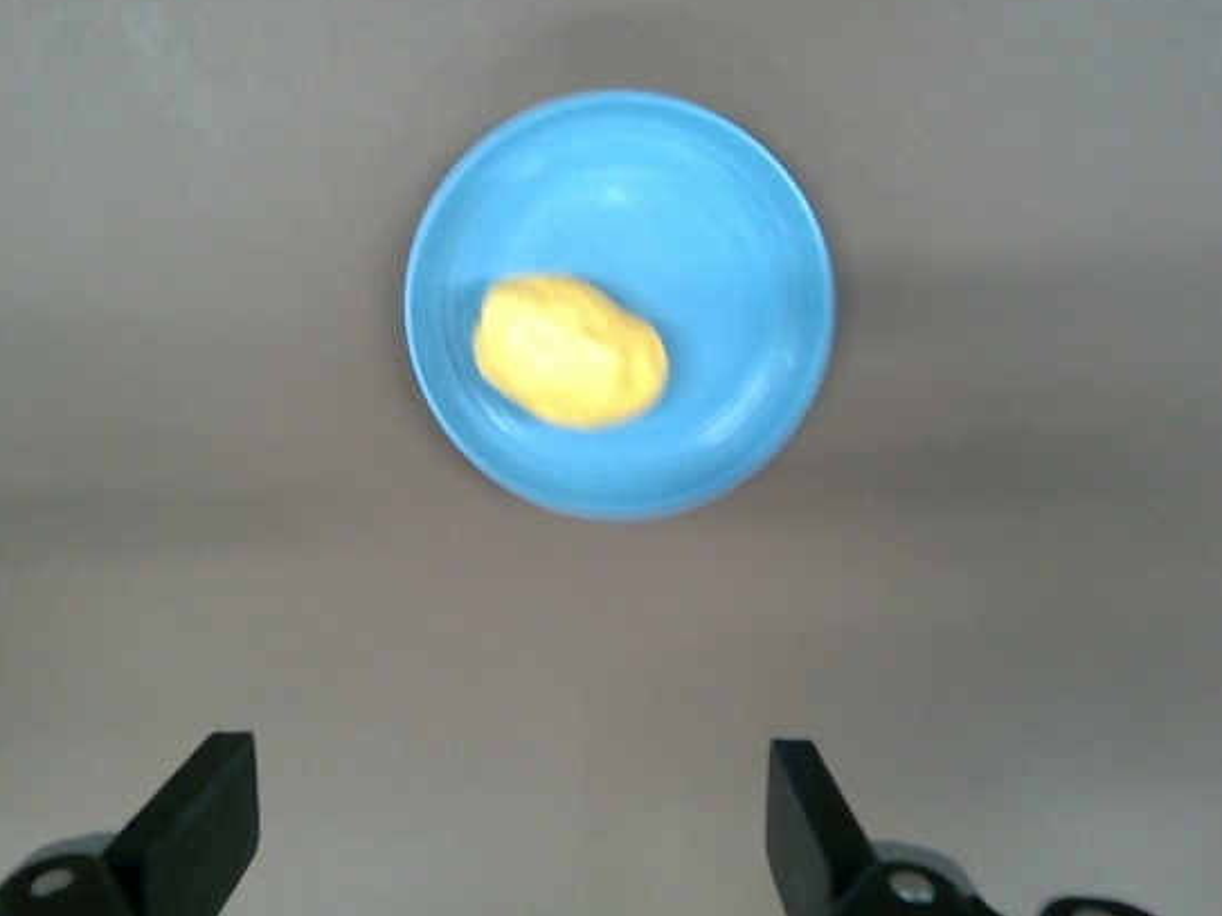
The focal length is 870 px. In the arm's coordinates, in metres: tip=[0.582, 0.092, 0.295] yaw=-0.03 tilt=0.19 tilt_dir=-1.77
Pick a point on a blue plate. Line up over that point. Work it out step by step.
Blue plate: pixel (629, 192)
Going straight down, the gripper lands at: (564, 411)
Offset right in the image ≈ 0.030 m
Offset up in the image ≈ 0.094 m
Image right, in the arm's axes = (cos(yaw), sin(yaw)) = (cos(-0.03), sin(-0.03)) = (1.000, -0.030)
Image up, in the arm's axes = (-sin(yaw), cos(yaw)) = (0.030, 1.000)
Move = offset right * image right + offset up * image up = 0.030 * (1.000, -0.030) + 0.094 * (0.030, 1.000) = (0.033, 0.093) m
Goal = tip + move = (0.582, 0.092) + (0.033, 0.093) = (0.615, 0.185) m
Distance to move = sqrt(0.033^2 + 0.093^2) = 0.099 m
Already lined up (within 0.02 m)? 0.099 >= 0.02, so no
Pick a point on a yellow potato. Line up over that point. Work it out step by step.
Yellow potato: pixel (574, 356)
Going straight down, the gripper lands at: (564, 411)
Offset right in the image ≈ 0.005 m
Offset up in the image ≈ 0.026 m
Image right, in the arm's axes = (cos(yaw), sin(yaw)) = (cos(-0.03), sin(-0.03)) = (1.000, -0.030)
Image up, in the arm's axes = (-sin(yaw), cos(yaw)) = (0.030, 1.000)
Move = offset right * image right + offset up * image up = 0.005 * (1.000, -0.030) + 0.026 * (0.030, 1.000) = (0.006, 0.026) m
Goal = tip + move = (0.582, 0.092) + (0.006, 0.026) = (0.588, 0.118) m
Distance to move = sqrt(0.006^2 + 0.026^2) = 0.027 m
Already lined up (within 0.02 m)? 0.027 >= 0.02, so no
